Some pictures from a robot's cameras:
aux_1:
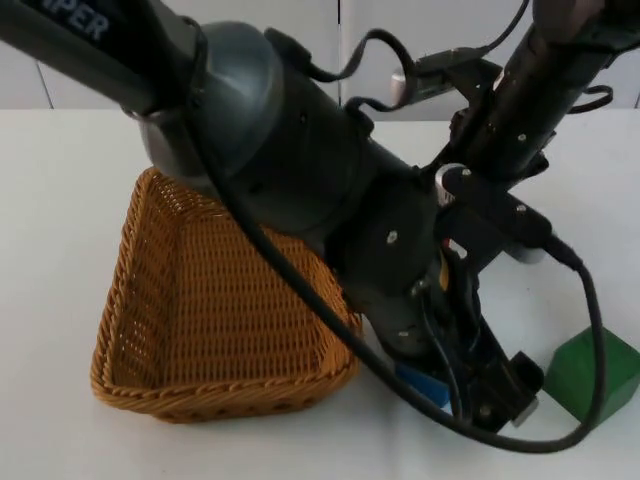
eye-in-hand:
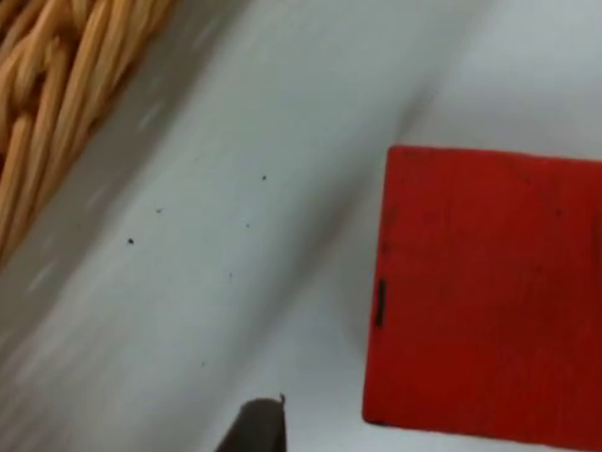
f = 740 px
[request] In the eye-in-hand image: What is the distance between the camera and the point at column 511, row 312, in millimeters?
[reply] 124 millimeters
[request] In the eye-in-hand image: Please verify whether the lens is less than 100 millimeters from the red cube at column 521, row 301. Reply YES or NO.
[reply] NO
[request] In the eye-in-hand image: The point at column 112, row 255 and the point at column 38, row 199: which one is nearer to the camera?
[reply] The point at column 38, row 199
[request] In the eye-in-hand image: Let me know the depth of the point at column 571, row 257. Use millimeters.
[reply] 123 millimeters
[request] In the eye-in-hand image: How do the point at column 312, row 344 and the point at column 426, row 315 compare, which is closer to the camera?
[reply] The point at column 426, row 315
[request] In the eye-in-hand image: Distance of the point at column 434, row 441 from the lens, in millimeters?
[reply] 174 millimeters
